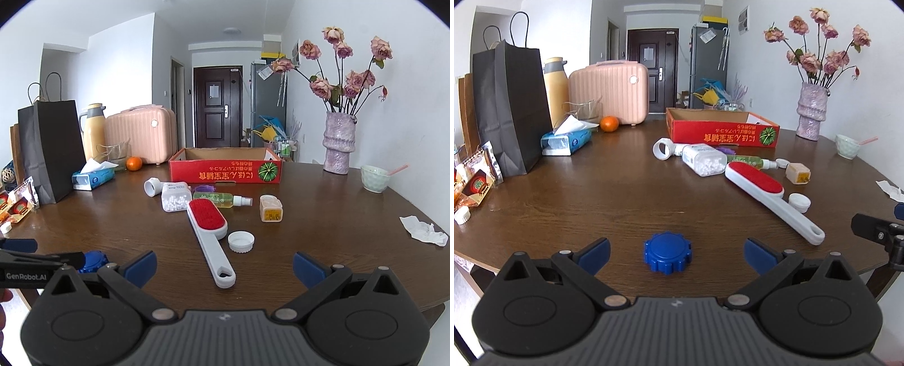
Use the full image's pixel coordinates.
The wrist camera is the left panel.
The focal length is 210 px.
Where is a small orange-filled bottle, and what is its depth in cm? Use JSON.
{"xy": [271, 209], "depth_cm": 39.4}
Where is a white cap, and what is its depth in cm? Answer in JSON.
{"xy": [241, 242], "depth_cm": 32.2}
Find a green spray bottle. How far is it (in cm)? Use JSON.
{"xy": [222, 199], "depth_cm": 45.0}
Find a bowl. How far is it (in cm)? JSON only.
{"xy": [375, 177], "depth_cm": 53.4}
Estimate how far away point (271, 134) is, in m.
2.739
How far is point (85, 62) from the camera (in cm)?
239.4
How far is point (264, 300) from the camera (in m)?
0.232
